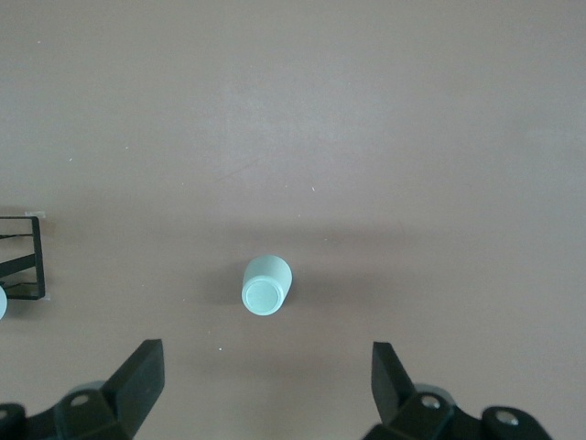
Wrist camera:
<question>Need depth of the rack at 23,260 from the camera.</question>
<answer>about 521 millimetres</answer>
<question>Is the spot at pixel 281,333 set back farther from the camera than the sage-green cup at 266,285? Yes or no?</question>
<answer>yes</answer>
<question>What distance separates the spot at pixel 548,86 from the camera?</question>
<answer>about 512 millimetres</answer>
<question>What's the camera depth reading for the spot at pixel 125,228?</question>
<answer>about 549 millimetres</answer>
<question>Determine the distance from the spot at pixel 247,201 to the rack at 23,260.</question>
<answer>about 344 millimetres</answer>
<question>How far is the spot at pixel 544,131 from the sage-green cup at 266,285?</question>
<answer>about 465 millimetres</answer>
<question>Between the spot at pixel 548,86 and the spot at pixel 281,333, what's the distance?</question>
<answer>about 546 millimetres</answer>
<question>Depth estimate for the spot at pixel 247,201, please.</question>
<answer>about 540 millimetres</answer>
